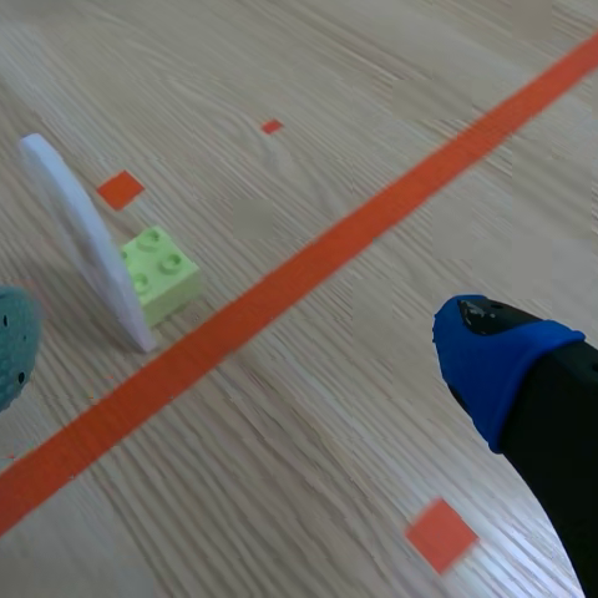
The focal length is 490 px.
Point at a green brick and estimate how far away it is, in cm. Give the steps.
Location: (160, 268)
Edges: (134, 238), (180, 306)
Size in the image = sqrt((180 - 134)^2 + (306 - 238)^2) = 82 px
Physical size ≈ 3.6 cm
Distance from the camera = focal length * physical size / size in the image = 490 * 3.6 / 82 = 21.5 cm
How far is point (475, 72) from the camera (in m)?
0.296
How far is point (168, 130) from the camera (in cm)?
27.7
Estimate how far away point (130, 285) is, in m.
0.182
